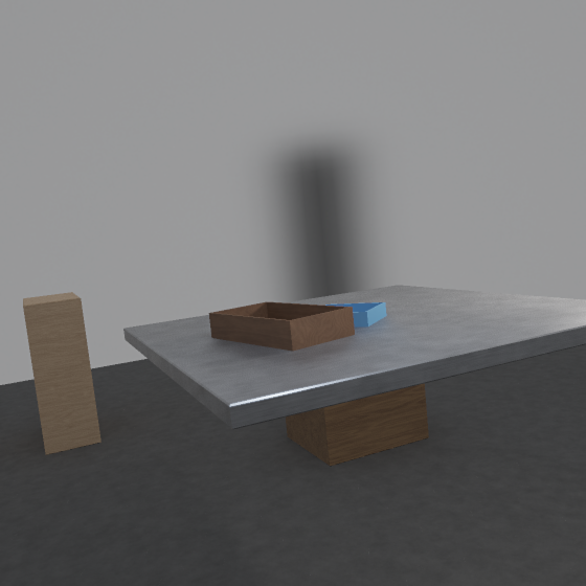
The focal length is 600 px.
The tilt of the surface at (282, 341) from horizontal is 90°.
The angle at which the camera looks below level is 6°.
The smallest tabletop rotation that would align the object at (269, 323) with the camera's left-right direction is 52°.
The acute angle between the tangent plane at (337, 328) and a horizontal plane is 90°.
